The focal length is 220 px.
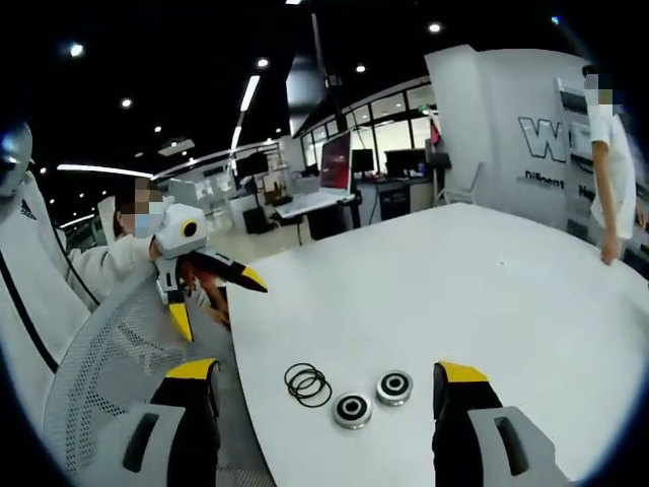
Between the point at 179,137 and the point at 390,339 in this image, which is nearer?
the point at 390,339

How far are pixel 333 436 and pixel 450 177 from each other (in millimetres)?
2620

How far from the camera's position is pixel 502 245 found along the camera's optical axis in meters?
0.48

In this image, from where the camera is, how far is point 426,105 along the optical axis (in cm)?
238.6

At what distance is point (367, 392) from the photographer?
21.3 cm

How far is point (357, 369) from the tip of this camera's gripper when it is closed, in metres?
0.15

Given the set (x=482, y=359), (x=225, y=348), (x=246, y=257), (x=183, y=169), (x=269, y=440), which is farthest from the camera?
(x=183, y=169)

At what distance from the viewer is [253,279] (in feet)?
1.00

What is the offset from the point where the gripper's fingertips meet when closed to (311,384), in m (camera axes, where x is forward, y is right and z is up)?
(0.107, -0.023, -0.091)

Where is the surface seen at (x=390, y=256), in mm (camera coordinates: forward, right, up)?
(520, 158, 8)

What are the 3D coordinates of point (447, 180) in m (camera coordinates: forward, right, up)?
(2.114, 1.409, 0.931)

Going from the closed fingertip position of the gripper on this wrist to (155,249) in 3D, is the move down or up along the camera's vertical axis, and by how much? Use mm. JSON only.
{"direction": "up", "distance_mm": 77}

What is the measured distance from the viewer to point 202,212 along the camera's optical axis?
26.4 centimetres

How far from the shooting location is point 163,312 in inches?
9.02

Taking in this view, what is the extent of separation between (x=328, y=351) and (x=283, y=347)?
0.07 metres

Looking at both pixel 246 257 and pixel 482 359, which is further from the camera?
pixel 246 257

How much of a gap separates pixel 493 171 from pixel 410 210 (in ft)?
3.50

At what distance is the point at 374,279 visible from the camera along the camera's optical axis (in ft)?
1.43

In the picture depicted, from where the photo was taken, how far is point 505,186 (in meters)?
1.47

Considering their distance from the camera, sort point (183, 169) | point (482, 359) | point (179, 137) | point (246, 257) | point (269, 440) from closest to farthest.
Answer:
1. point (269, 440)
2. point (482, 359)
3. point (246, 257)
4. point (179, 137)
5. point (183, 169)

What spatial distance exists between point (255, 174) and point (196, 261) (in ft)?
10.97

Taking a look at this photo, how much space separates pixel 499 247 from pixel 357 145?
13.768ft

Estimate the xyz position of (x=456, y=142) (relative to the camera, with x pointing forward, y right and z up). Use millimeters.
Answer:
(1813, 1439, 1301)

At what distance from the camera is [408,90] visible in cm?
254.0

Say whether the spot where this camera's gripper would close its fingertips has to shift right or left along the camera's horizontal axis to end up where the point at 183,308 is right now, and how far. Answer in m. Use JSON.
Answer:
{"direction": "left", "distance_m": 0.180}

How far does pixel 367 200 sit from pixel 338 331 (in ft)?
6.16

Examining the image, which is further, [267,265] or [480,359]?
[267,265]
